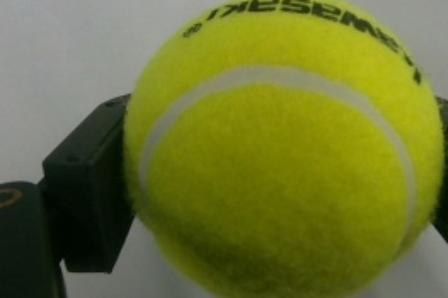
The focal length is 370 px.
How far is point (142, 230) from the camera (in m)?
0.133
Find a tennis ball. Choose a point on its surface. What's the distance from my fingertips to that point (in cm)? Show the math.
Where the fingertips would meet: pixel (275, 145), depth ≈ 11.2 cm
Tennis ball: pixel (283, 128), depth ≈ 6.3 cm
Forward = object depth - fingertip depth = 6.3 - 11.2 = -4.9 cm
Right of the fingertips ≈ -0.3 cm
Down from the fingertips ≈ -0.6 cm
Total distance = √(forward² + right² + down²) = √((-4.9)² + (-0.3)² + (-0.6)²) = 4.9 cm
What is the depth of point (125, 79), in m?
0.138
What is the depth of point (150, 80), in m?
0.073
